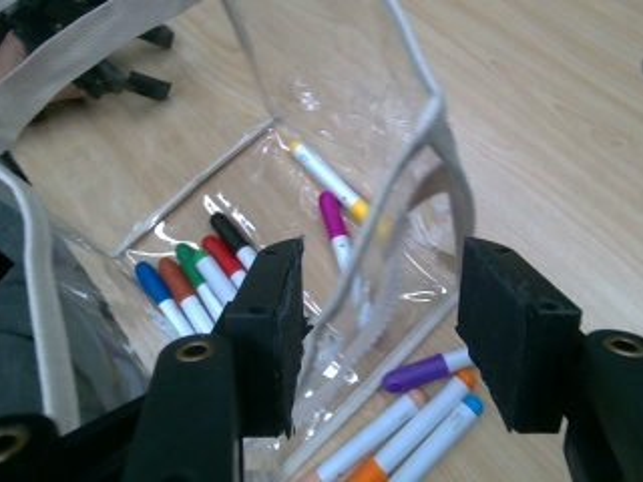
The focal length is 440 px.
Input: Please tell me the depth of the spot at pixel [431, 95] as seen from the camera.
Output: 14.9 centimetres or so.
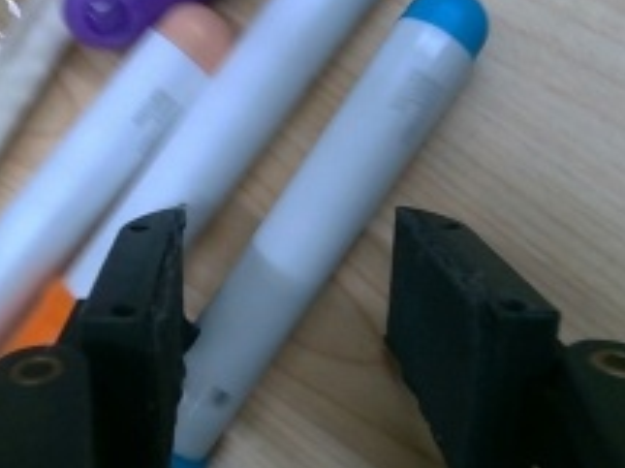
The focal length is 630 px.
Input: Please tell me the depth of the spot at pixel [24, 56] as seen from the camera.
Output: 11.6 centimetres or so.
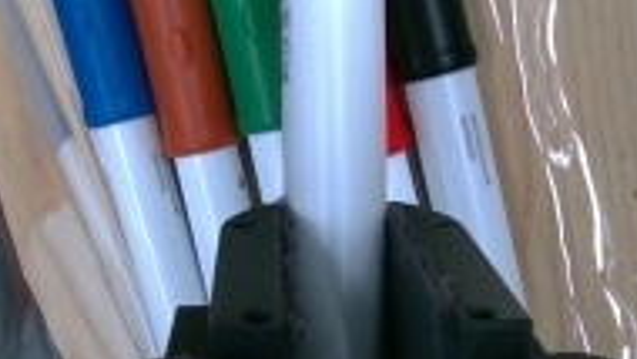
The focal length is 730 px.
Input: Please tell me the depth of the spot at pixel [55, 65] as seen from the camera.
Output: 16.9 centimetres or so.
